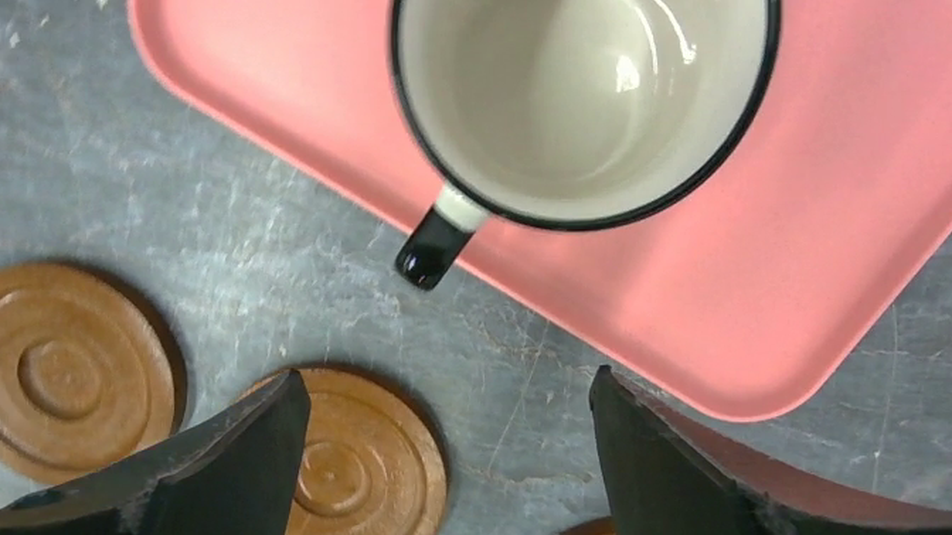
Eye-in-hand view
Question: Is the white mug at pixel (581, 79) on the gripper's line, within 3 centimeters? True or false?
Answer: false

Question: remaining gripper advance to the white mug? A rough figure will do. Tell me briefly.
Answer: Roughly 13 centimeters ahead of the tips.

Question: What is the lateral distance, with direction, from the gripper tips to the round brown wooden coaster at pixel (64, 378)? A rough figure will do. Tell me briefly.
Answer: Roughly 18 centimeters to the left.

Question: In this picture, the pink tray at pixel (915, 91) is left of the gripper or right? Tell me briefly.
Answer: Going by the photo, right.

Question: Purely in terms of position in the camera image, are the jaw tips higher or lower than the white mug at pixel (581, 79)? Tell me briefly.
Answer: In the camera image, the jaw tips appear lower than the white mug at pixel (581, 79).

